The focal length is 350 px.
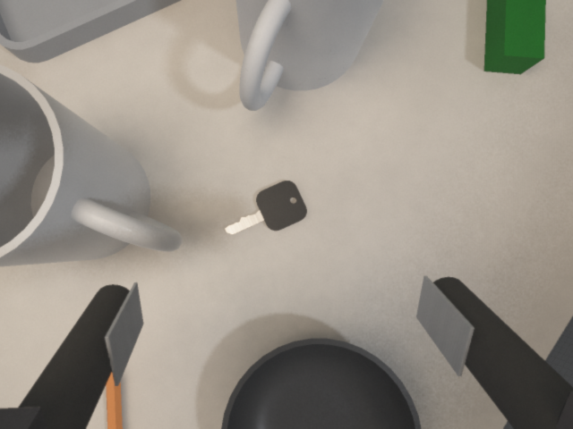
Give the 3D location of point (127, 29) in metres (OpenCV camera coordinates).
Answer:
(-0.105, -0.121, 0.222)

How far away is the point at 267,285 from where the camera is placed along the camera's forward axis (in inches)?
8.40

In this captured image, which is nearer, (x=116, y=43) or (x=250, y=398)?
(x=250, y=398)

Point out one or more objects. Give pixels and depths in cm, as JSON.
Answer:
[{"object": "block", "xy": [514, 35], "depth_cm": 21.8}, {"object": "key", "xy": [275, 208], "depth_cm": 21.5}, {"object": "pencil", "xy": [114, 404], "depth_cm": 19.3}]

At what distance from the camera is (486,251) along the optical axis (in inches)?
8.85

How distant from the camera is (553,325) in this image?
0.733 feet

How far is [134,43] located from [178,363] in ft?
0.67

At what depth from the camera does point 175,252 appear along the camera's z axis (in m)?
0.21

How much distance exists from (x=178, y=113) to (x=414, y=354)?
0.20m

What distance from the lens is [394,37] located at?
0.766 feet

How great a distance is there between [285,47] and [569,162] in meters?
0.19

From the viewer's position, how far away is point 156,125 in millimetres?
217

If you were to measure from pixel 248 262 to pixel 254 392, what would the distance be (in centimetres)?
7.3

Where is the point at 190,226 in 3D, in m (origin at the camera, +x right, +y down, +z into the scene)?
(-0.060, 0.008, 0.213)

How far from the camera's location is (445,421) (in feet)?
0.70

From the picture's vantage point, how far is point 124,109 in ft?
0.71
